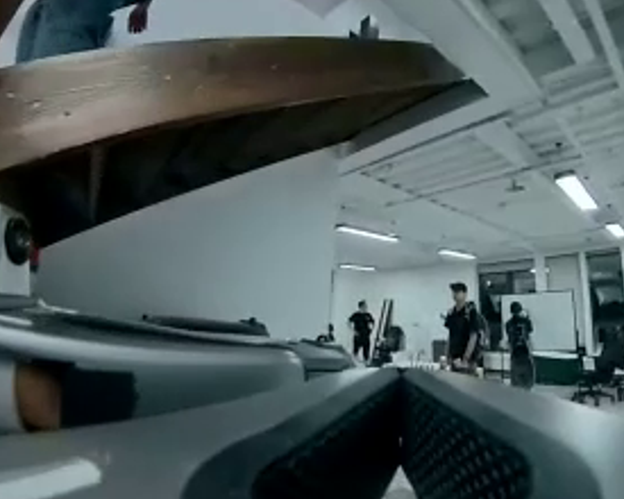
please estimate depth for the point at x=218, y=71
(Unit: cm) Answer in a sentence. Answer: The z-distance from the camera to the point at x=218, y=71 is 73.9 centimeters.
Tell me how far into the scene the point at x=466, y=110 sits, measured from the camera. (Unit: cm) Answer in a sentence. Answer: The point at x=466, y=110 sits 170.3 centimeters from the camera.
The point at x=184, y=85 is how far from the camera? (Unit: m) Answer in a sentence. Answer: The point at x=184, y=85 is at a depth of 0.696 meters.
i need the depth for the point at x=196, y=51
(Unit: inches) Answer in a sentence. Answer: Looking through the camera, the point at x=196, y=51 is about 27.9 inches away.
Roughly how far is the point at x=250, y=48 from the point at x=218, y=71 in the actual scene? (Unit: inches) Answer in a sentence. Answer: The straight-line distance between the point at x=250, y=48 and the point at x=218, y=71 is 4.6 inches.
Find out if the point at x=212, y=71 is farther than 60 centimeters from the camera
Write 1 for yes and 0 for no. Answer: 1
